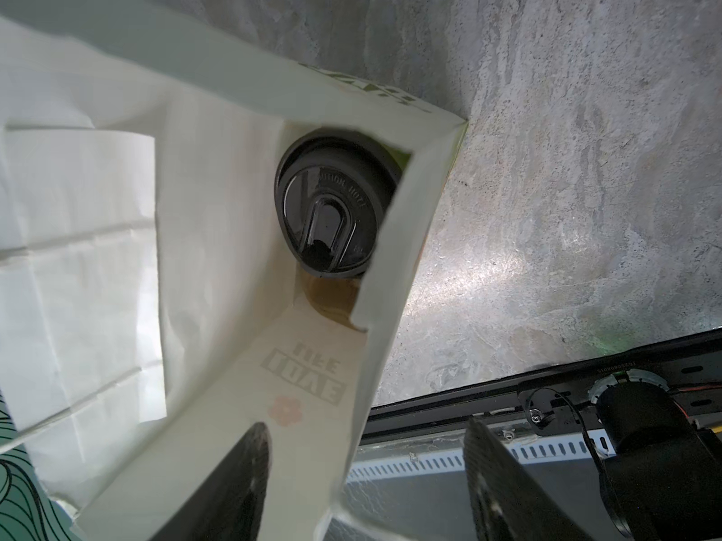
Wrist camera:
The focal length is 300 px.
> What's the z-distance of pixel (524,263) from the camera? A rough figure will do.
Its depth is about 30 cm.
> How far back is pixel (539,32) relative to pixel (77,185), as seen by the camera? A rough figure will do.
11 cm farther.
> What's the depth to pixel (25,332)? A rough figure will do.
12 cm, roughly.
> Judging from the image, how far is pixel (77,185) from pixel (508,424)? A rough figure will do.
44 cm or so.
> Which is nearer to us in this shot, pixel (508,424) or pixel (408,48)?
Going with pixel (408,48).
